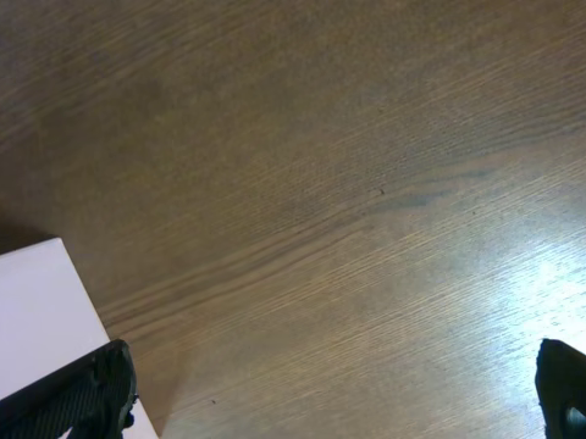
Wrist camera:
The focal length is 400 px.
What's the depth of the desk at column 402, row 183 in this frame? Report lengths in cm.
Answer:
Estimated at 28.8 cm.
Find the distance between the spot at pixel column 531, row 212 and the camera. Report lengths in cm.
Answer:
That's 28.4 cm.
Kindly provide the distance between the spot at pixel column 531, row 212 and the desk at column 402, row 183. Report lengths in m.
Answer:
They're about 0.101 m apart.
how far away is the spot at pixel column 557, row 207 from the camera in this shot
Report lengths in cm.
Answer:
Maybe 28.1 cm.
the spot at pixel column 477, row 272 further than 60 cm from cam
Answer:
No.
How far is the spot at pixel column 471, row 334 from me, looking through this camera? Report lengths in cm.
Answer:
Looks like 30.1 cm.
